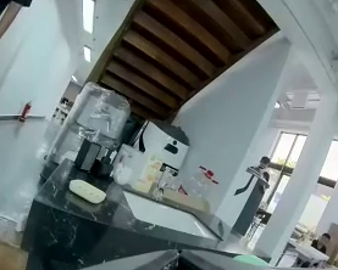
**Identify the one closer to the camera: the spot at pixel (138, 53) or the spot at pixel (156, 4).**
The spot at pixel (156, 4).

**Compare the depth of the spot at pixel (303, 152) and the spot at pixel (196, 50). Which is farther?**
The spot at pixel (196, 50).

**From this vantage point, how far off is the brown slatted stair underside @ (178, 38), in meters? Roughly is fine.**
Approximately 2.1 meters.

**I want to know how far the spot at pixel (149, 46) is from the camera. In meters, please. Roughly is fine.**
Approximately 2.2 meters.

**Tell me the distance from the viewpoint to the spot at pixel (34, 255). In meters, please. Roughly is fine.**
Approximately 0.3 meters.

**Estimate the distance from the camera to the spot at pixel (191, 194). In meters, please. Roughly is fine.**
Approximately 1.5 meters.

**Please give distance of the brown slatted stair underside @ (178, 38) from the spot at pixel (303, 152). In meters, please. Roughly is fine.**
Approximately 1.9 meters.

